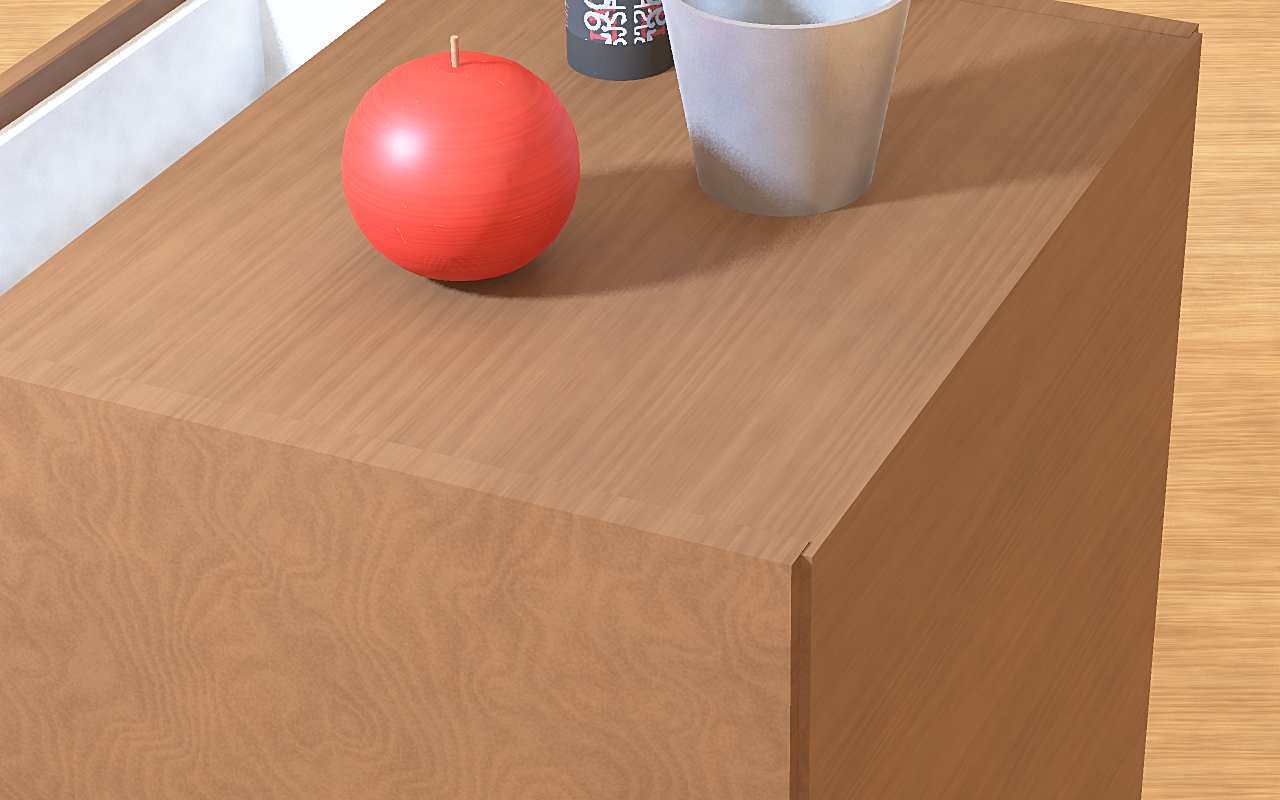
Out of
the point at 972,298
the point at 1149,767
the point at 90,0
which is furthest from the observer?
the point at 90,0

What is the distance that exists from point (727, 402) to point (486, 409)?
7.5cm

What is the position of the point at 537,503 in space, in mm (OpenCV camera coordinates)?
(-30, 31, 926)

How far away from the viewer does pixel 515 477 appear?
938mm

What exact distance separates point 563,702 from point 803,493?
3.99 inches

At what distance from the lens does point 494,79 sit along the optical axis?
1013 millimetres

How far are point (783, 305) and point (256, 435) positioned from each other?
18.2 centimetres

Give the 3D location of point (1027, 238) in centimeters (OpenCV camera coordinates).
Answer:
(13.1, -5.5, 106.4)

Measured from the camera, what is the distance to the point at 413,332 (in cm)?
101.6

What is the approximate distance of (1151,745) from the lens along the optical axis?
1608mm

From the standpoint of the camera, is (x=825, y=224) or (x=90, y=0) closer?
(x=825, y=224)

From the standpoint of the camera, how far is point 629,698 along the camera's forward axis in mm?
946

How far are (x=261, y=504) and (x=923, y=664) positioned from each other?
224mm

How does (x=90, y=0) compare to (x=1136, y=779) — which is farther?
(x=90, y=0)

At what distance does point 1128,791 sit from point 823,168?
0.416 metres

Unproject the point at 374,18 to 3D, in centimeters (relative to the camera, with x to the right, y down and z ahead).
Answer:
(-10.4, -15.0, 123.1)

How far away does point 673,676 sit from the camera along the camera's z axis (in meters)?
0.934

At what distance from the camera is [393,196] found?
1.006 metres

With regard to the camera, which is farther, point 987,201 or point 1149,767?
point 1149,767

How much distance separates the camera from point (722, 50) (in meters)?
1.044

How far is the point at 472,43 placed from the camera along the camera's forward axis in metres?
1.209

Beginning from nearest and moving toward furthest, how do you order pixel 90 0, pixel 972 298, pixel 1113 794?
1. pixel 972 298
2. pixel 1113 794
3. pixel 90 0

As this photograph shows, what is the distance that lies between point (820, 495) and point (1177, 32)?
35.9 cm
